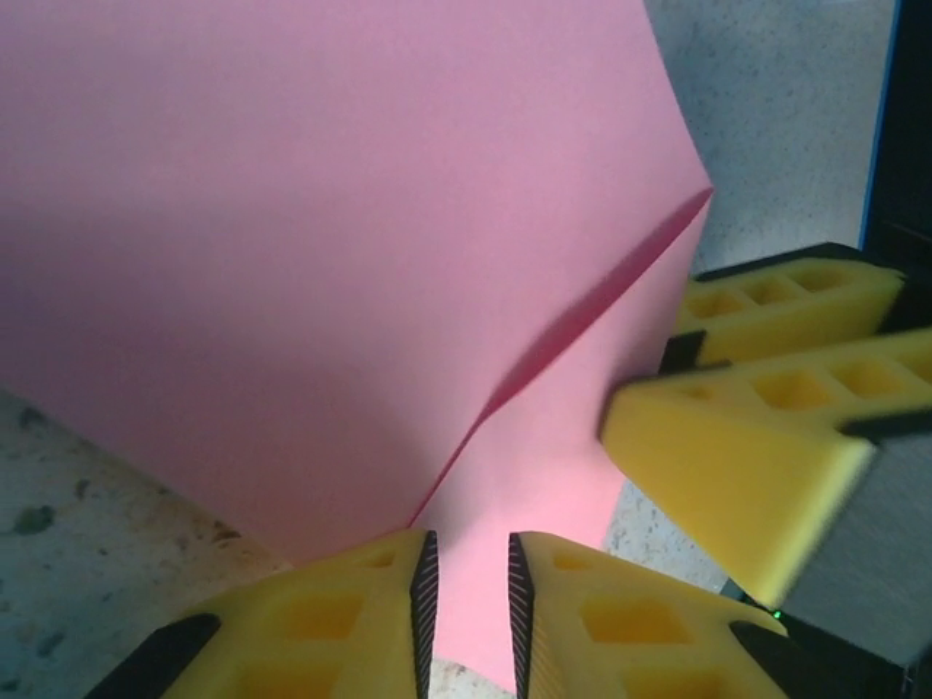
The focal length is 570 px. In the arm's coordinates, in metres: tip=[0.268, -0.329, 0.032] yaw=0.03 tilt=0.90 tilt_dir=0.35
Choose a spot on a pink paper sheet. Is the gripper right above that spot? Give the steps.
Pink paper sheet: pixel (325, 251)
Where the gripper would land: (420, 531)
Offset right in the image ≈ -0.016 m
Offset up in the image ≈ 0.051 m
Image right, in the arm's axes = (cos(yaw), sin(yaw)) = (cos(0.03), sin(0.03)) = (1.000, 0.030)
Image up, in the arm's axes = (-sin(yaw), cos(yaw)) = (-0.030, 1.000)
Move = offset right × image right + offset up × image up = -0.016 × (1.000, 0.030) + 0.051 × (-0.030, 1.000) = (-0.018, 0.051) m
Goal = tip + move = (0.268, -0.329) + (-0.018, 0.051) = (0.250, -0.278) m
Distance to move = √((-0.018)² + 0.051²) = 0.054 m
Lined up (within 0.02 m)? 0.054 ≥ 0.02, so no
